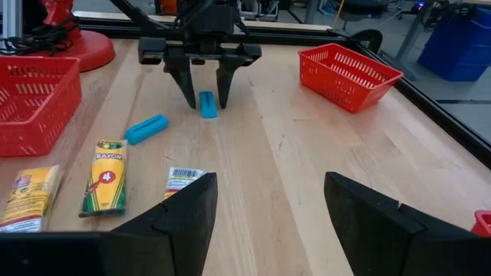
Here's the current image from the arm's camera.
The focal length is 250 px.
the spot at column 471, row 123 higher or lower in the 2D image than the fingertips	higher
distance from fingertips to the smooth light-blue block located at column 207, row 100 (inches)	12
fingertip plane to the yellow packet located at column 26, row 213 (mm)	77
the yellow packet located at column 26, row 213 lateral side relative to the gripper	left
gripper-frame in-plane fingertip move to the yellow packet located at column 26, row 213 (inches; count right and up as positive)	[-8, -3]
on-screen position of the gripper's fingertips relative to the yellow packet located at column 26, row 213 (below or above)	above
